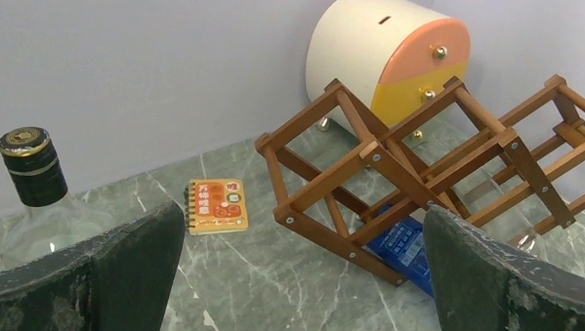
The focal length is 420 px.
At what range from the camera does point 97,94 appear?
1.880 ft

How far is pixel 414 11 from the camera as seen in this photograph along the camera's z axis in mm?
628

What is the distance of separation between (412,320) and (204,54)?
465mm

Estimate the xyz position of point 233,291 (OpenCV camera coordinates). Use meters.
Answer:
(-0.071, 0.154, 0.520)

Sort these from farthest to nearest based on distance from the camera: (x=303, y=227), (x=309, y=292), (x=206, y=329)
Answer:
(x=309, y=292) → (x=206, y=329) → (x=303, y=227)

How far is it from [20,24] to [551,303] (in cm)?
57.1

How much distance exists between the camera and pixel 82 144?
60.0 cm

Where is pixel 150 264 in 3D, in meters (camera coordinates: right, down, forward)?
(-0.040, 0.028, 0.123)

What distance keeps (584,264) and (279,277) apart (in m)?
0.45

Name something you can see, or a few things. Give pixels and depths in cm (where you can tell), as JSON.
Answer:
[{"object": "orange notebook", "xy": [217, 206], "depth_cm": 61.7}, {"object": "clear bottle", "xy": [33, 170]}]

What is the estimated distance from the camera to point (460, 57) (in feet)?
2.22

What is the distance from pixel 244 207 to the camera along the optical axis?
24.60 inches

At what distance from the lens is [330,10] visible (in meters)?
0.67

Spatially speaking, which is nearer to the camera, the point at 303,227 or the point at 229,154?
the point at 303,227

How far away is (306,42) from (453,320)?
66.3cm

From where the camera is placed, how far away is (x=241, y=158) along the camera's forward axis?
0.72 metres

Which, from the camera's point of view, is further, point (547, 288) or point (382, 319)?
point (382, 319)

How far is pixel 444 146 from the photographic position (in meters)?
0.79
